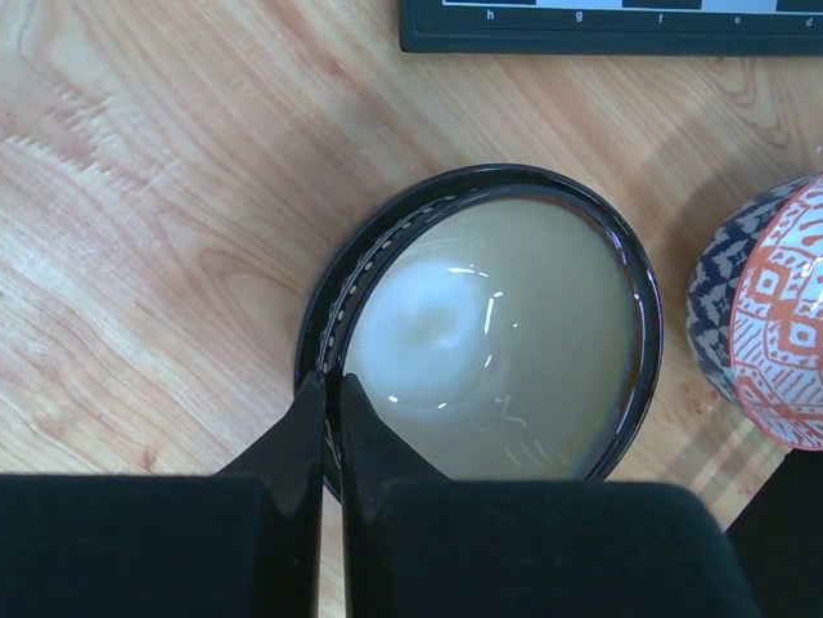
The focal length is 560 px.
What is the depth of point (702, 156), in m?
0.250
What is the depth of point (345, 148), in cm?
21.3
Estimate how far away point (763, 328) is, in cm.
26.4
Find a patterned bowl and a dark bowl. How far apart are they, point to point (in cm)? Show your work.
Patterned bowl: at (777, 289), depth ≈ 26.3 cm
Dark bowl: at (463, 187), depth ≈ 15.2 cm
Difference in the image plane ≈ 17.8 cm
Depth difference = 26.3 − 15.2 = 11.1 cm
Straight-line distance = √(difference in the image plane² + depth difference²) = √(17.8² + 11.1²) = 21.0 cm
